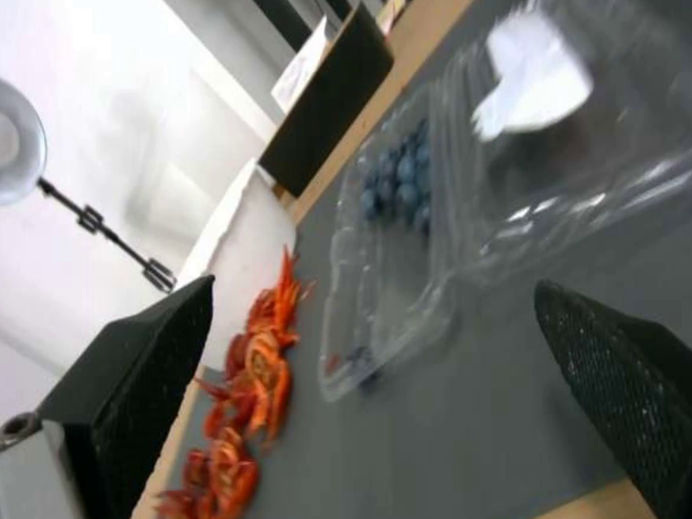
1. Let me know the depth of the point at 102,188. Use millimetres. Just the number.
841
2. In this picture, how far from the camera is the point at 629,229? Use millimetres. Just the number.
157
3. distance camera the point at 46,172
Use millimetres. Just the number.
828
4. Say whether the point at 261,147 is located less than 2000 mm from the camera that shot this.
yes
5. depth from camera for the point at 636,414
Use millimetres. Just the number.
81
